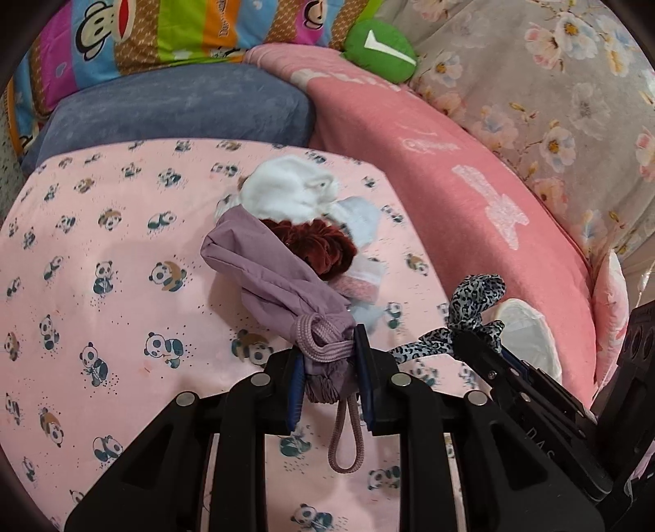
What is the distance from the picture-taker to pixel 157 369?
0.490 ft

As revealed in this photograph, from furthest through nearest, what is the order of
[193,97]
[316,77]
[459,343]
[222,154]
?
[316,77]
[193,97]
[222,154]
[459,343]

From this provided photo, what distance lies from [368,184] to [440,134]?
42.8 cm

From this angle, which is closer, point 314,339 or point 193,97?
point 314,339

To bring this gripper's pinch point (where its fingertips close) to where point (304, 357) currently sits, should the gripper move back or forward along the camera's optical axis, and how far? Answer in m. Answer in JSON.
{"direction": "back", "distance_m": 0.027}

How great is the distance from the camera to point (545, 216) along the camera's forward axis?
66.2 cm

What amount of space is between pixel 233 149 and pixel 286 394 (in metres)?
0.34

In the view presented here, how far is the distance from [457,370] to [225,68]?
0.95m

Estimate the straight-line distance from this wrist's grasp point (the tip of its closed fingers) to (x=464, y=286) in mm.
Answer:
100

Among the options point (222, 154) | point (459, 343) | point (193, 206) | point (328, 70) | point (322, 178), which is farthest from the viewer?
point (328, 70)

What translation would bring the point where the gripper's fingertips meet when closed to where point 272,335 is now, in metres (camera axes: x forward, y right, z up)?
(0.073, -0.051, -0.022)

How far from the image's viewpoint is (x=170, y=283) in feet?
0.62

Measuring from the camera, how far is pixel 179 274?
0.20 metres

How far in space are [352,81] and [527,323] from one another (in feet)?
2.54

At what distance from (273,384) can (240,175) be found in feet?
0.92

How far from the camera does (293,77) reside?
56.0 centimetres

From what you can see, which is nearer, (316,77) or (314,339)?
(314,339)

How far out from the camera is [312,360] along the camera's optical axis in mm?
105

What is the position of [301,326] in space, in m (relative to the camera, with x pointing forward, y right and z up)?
(0.107, -0.014, -0.026)

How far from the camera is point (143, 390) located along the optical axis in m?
0.14

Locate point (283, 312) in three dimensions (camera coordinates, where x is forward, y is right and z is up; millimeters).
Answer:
(114, -23, -21)

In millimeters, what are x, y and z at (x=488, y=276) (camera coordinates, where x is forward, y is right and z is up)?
(157, 112, -6)

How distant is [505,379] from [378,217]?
22.2cm

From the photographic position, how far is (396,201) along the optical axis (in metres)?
0.39

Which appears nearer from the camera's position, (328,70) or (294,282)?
(294,282)

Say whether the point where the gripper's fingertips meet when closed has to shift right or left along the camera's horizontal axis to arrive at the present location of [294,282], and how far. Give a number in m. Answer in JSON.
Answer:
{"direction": "left", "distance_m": 0.019}

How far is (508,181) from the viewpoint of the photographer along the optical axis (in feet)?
2.13
